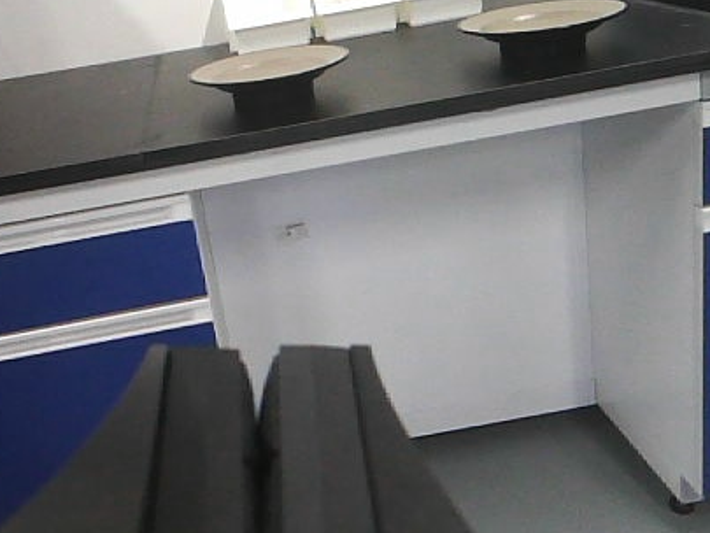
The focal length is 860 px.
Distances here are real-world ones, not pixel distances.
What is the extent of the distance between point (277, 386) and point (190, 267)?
3.332 ft

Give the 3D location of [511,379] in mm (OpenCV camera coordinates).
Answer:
(285, 207, 1680)

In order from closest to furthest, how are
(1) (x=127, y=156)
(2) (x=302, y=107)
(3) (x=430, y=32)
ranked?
(1) (x=127, y=156)
(2) (x=302, y=107)
(3) (x=430, y=32)

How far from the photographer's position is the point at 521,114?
3.606 feet

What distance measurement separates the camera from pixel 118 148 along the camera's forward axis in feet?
3.394

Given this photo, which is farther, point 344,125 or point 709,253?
point 709,253

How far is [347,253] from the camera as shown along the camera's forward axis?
1.527m

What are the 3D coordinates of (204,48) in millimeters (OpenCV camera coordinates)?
(-297, -432, 1669)

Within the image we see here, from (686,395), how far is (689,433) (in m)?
0.064

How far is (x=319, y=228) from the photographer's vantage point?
1.500 m

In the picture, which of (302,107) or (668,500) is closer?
(302,107)

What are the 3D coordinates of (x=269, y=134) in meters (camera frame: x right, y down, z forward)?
(-0.103, -0.158, 1.028)

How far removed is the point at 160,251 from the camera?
1.080 meters

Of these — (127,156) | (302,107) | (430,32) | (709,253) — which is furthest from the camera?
(430,32)

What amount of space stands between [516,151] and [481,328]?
33.4 cm

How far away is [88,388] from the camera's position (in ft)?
3.708

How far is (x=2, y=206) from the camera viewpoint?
101.4 cm

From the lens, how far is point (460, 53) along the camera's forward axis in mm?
1270

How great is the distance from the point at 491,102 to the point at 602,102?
0.465 ft

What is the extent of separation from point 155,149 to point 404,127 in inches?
11.98

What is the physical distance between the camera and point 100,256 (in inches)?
42.03

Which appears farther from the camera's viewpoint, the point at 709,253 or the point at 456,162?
the point at 456,162

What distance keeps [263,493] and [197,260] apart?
1.023 metres
